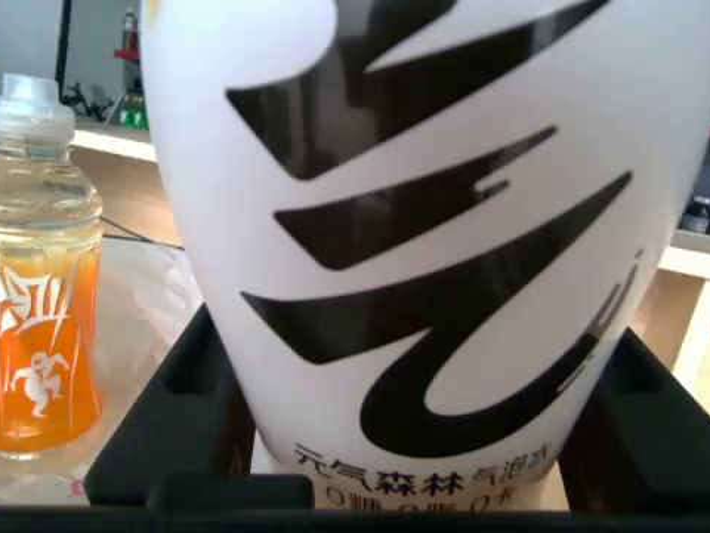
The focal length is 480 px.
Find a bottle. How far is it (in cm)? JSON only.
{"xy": [28, 199], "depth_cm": 25.5}
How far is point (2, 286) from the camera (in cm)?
26.2
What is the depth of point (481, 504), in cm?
7.9
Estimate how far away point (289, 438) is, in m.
0.076
